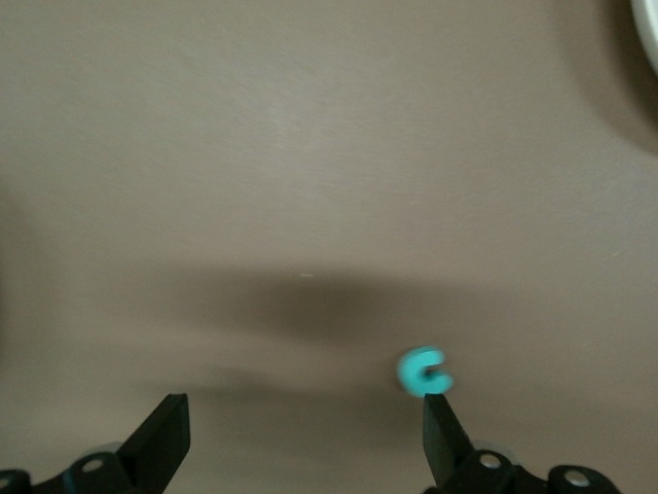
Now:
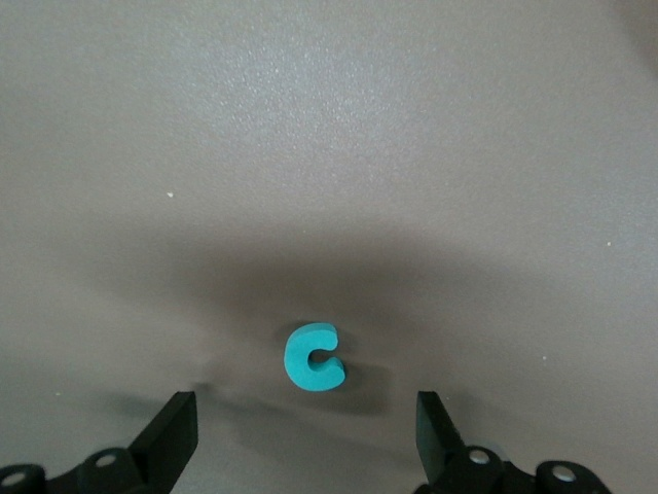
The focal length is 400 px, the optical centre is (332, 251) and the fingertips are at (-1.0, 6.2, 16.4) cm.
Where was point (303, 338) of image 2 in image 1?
[416, 358]
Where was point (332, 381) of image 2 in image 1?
[438, 389]
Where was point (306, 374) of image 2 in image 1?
[418, 383]
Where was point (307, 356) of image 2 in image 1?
[420, 370]
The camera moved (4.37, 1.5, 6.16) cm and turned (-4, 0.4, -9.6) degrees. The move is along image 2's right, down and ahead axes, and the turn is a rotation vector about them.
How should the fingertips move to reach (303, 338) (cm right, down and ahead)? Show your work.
In image 1: (416, 358)
Lens distortion: small
With the camera's turn undone = (416, 358) rotated by (4, -0.4, 9.6) degrees = (395, 341)
Shift in x = 395 - 303 = 92 px
Pixels from centre = 395 - 332 = 63 px
Depth = (focal length * move right - pixels from centre * move ahead) / shift = (400 * 4.37 - 63 * 6.16) / 92 = (1748 - 388.08) / 92 = 1359.92 / 92 = 14.8 cm
Right of the camera = (x - centre x) * depth / focal length = (303 - 332) * 14.8 / 400 = -1.1 cm
Down from the camera = (y - centre y) * depth / focal length = (338 - 251) * 14.8 / 400 = 3.2 cm
Offset = (right, down, depth) - fingertips = (-1.1, 3.2, 14.8) - (-1.0, 6.2, 16.4) = (-0.1, -3.0, -1.6) cm
Between the fingers? no
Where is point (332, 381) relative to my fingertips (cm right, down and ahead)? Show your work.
In image 1: (438, 389)
Lens distortion: small
With the camera's turn undone = (438, 389) rotated by (4, -0.4, 9.6) degrees = (411, 373)
Shift in x = 411 - 332 = 79 px
Pixels from centre = 411 - 332 = 79 px
Depth = (focal length * move right - pixels from centre * move ahead) / shift = (400 * 4.37 - 79 * 6.16) / 79 = (1748 - 486.64) / 79 = 1261.36 / 79 = 16.0 cm
Right of the camera = (x - centre x) * depth / focal length = (332 - 332) * 16.0 / 400 = 0.0 cm
Down from the camera = (y - centre y) * depth / focal length = (381 - 251) * 16.0 / 400 = 5.2 cm
Offset = (right, down, depth) - fingertips = (0.0, 5.2, 16.0) - (-1.0, 6.2, 16.4) = (1.0, -1.0, -0.4) cm
Between the fingers? maybe
